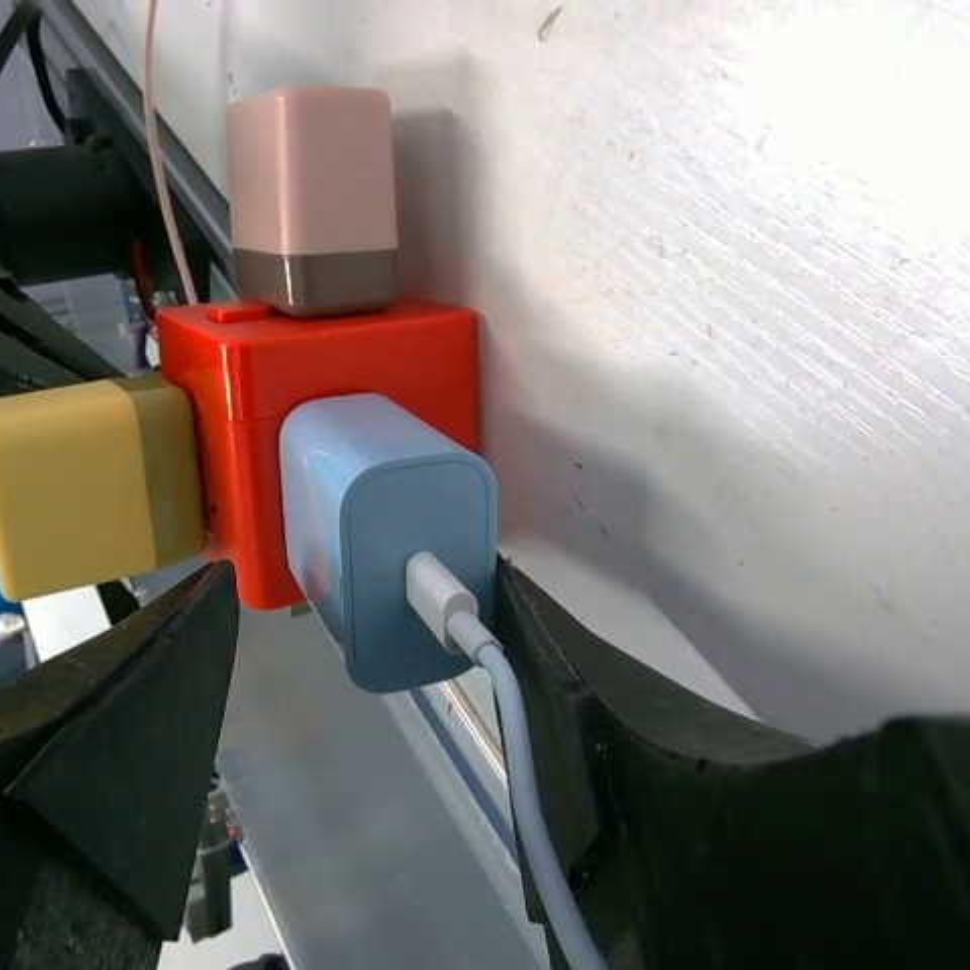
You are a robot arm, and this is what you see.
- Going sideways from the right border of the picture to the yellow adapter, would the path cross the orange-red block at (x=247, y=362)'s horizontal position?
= yes
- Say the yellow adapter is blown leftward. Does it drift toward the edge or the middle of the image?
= the edge
